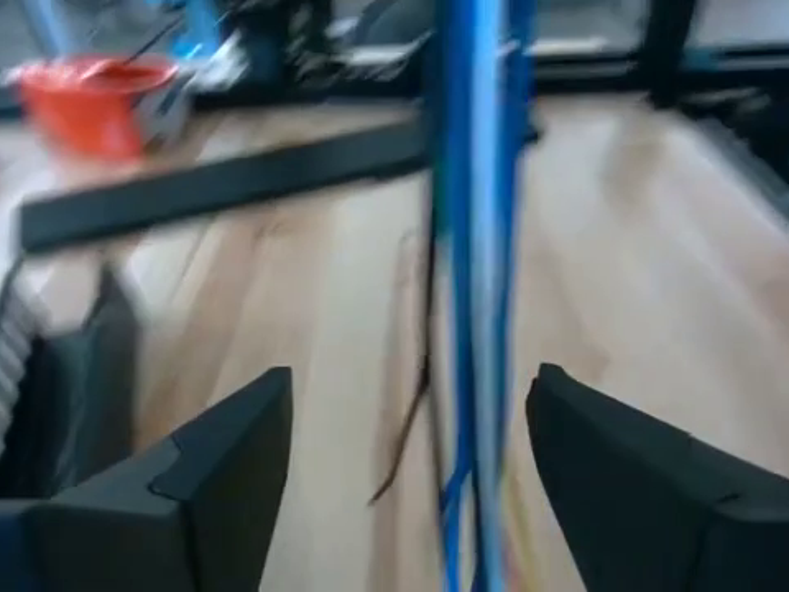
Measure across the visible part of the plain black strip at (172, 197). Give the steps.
True span ≈ 29.3 cm
Opposite edges: (18, 231), (424, 142)
Span in pixels = sqrt((424 - 18)^2 + (231 - 142)^2) = 416 px
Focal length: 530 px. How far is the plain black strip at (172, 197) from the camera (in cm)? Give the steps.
Distance = focal length * true span / span in pixels = 530 * 29.3 / 416 = 37.3 cm
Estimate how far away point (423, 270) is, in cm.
30.8
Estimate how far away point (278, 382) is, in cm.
9.6
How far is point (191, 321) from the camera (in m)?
0.287
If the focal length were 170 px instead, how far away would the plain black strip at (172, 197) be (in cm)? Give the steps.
Distance = focal length * true span / span in pixels = 170 * 29.3 / 416 = 12.0 cm
